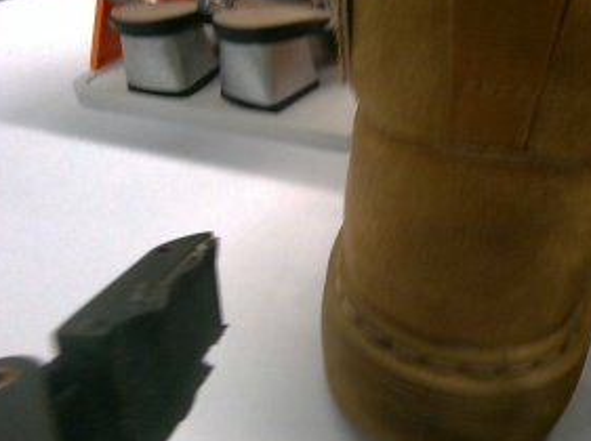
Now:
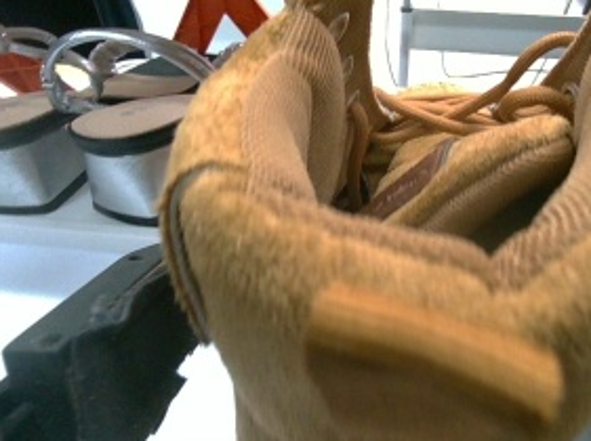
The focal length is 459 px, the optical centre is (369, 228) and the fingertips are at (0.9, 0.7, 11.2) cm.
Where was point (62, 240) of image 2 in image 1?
[195, 119]
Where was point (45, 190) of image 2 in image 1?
[185, 77]
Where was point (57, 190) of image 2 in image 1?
[194, 79]
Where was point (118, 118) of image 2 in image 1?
[251, 14]
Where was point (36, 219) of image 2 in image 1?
[176, 102]
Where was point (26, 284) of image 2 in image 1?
[168, 148]
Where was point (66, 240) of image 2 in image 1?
[198, 119]
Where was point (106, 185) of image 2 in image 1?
[234, 72]
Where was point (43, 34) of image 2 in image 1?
out of view
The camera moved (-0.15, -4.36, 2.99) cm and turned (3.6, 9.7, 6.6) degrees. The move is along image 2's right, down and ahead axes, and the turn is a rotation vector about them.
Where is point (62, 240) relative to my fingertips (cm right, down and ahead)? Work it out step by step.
Same point in image 1: (195, 119)
Lens distortion: small
With the camera's turn undone = (195, 119) rotated by (-3.6, -9.7, -6.6) degrees = (91, 168)
Disparity in y = 168 − 240 = -72 px
Pixels from centre = 168 − 228 = -60 px
Depth = (focal length × move down − pixels from centre × move ahead) ÷ disparity = (459 × (-4.36) − (-60) × 2.99) ÷ (-72) = (-2001.24 − (-179.4)) ÷ (-72) = -1821.84 ÷ (-72) = 25.3 cm
Right of the camera ≈ -17.1 cm
Down from the camera ≈ 0.7 cm
From the fingertips = (right, down, depth) − fingertips = (-17.1, 0.7, 25.3) − (0.9, 0.7, 11.2) = (-18.0, 0.0, 14.1) cm
Between the fingers? no
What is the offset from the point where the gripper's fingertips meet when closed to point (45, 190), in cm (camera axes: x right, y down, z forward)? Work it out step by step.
Same point in image 1: (185, 77)
Lens distortion: small
With the camera's turn undone = (185, 77) rotated by (-3.6, -9.7, -6.6) degrees = (75, 124)
Disparity in y = 124 − 190 = -66 px
Pixels from centre = 124 − 228 = -104 px
Depth = (focal length × move down − pixels from centre × move ahead) ÷ disparity = (459 × (-4.36) − (-104) × 2.99) ÷ (-66) = (-2001.24 − (-310.96)) ÷ (-66) = -1690.28 ÷ (-66) = 25.6 cm
Right of the camera ≈ -18.3 cm
Down from the camera ≈ -2.2 cm
From the fingertips = (right, down, depth) − fingertips = (-18.3, -2.2, 25.6) − (0.9, 0.7, 11.2) = (-19.2, -2.9, 14.4) cm
Between the fingers? no
